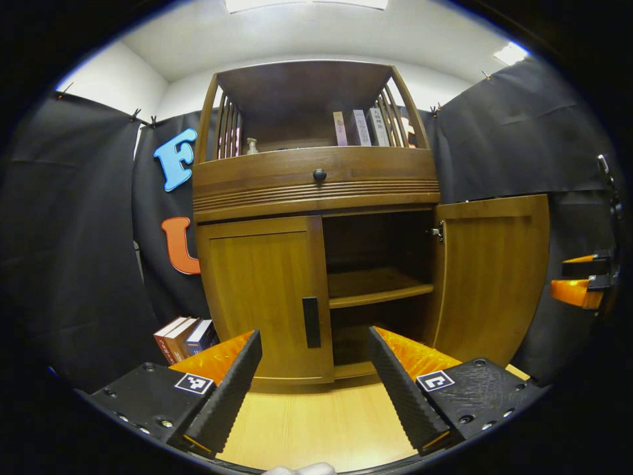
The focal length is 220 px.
Tell me how far into the scene the cabinet at x=316, y=198 sits, measured from the camera.
A. 92 millimeters
B. 390 millimeters
C. 190 millimeters
D. 45 millimeters
B. 390 millimeters
I'm trying to tell which is farther from the camera, the point at x=393, y=368 or the point at x=337, y=376.
A. the point at x=393, y=368
B. the point at x=337, y=376
B. the point at x=337, y=376
So how far away from us is the point at x=368, y=210 in this picture?
A. 403 millimeters
B. 198 millimeters
A. 403 millimeters
Okay, the point at x=382, y=284 versus the point at x=314, y=200: which one's closer to the camera?
A. the point at x=382, y=284
B. the point at x=314, y=200
B. the point at x=314, y=200
How far does the point at x=254, y=294 lie from the point of view of this shot?
A. 692 millimeters
B. 405 millimeters
C. 1183 millimeters
D. 2023 millimeters
B. 405 millimeters
Is the camera more than 1700 millimeters away from the point at x=476, y=126?
A. No
B. Yes
A. No
